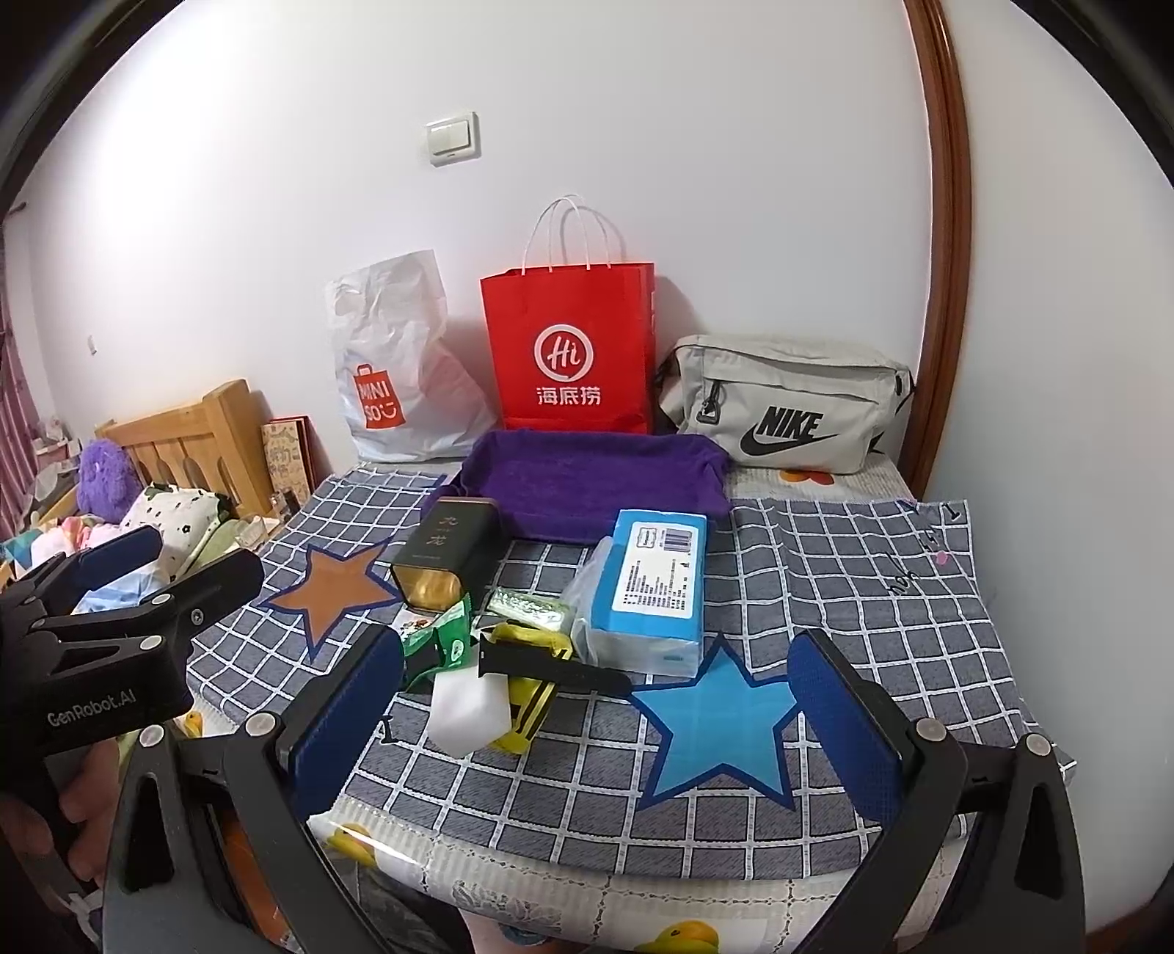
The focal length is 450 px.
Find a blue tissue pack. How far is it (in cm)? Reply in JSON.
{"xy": [646, 607], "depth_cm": 35.1}
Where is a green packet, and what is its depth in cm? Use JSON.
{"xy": [450, 634], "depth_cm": 31.6}
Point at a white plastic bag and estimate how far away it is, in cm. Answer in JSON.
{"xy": [409, 398], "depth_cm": 59.6}
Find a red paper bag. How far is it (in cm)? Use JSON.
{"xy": [572, 336], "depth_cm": 59.4}
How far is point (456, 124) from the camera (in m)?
0.516
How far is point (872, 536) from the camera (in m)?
0.481
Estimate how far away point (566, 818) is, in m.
0.256
